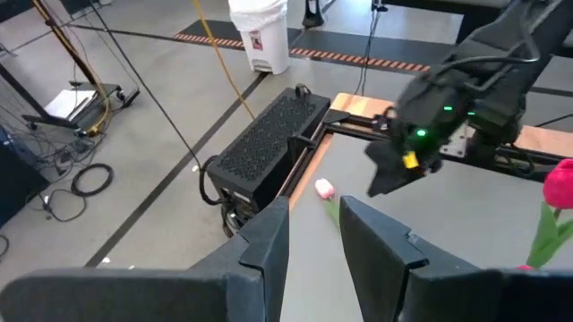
how far is it pixel (432, 200) to pixel (35, 145)
[m] Roughly is fine.

2.7 meters

Camera-to-pixel (35, 145) range, in m? Roughly is fine.

2.2 meters

Between pixel (444, 205) and pixel (441, 40), which is further from where the shot was taken?

Pixel (441, 40)

Check whether the distance from the camera to pixel (132, 165) exceeds 0.85 meters.

Yes

Camera distance of pixel (84, 29), in m? Roughly is fine.

3.7 meters

At what distance from the camera does pixel (431, 215) appear, in m? Roughly is fine.

0.6 meters

